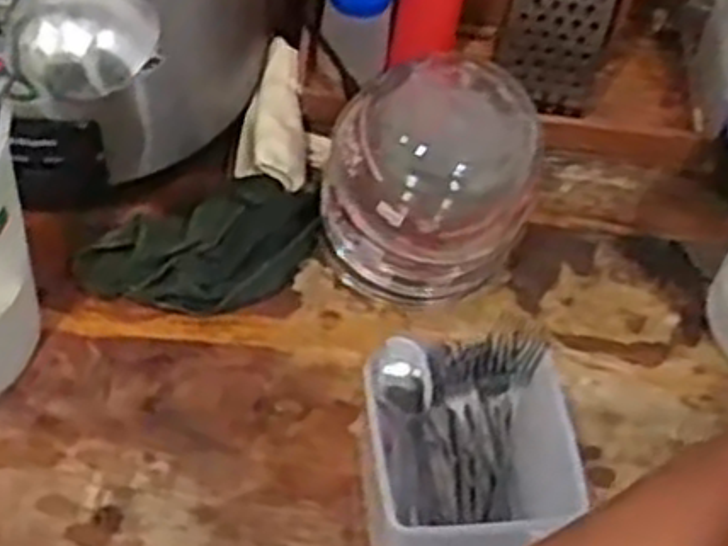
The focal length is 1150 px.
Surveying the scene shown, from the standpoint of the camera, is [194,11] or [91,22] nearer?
[91,22]

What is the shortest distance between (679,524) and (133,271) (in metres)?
0.58

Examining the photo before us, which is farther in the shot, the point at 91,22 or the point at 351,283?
the point at 351,283

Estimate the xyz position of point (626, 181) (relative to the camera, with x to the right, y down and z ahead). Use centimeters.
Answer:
(25.0, -8.8, 111.6)

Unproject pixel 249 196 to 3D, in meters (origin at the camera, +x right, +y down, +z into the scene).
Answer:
(-0.104, -0.069, 1.028)

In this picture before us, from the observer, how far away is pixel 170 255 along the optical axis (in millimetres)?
994

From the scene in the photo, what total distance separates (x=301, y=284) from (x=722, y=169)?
0.40 m

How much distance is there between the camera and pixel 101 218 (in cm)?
104.4

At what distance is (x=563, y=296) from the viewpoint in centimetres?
105.5

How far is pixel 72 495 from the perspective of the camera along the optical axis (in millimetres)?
891

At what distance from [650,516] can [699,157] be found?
0.65 m

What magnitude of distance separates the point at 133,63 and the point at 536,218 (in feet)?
1.60

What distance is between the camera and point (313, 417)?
0.95 meters

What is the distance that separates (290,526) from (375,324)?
203mm

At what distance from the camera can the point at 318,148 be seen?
111.7 cm

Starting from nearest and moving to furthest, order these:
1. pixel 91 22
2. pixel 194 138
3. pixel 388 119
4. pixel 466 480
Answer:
pixel 91 22, pixel 466 480, pixel 388 119, pixel 194 138

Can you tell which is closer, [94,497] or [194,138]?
[94,497]

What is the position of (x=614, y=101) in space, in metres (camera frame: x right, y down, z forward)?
(0.258, -0.178, 1.202)

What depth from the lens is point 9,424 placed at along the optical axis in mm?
922

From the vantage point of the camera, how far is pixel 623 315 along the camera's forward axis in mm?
1053

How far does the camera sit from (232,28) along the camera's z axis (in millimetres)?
1056

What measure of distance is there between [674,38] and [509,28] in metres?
0.26

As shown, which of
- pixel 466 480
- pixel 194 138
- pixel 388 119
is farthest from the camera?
pixel 194 138
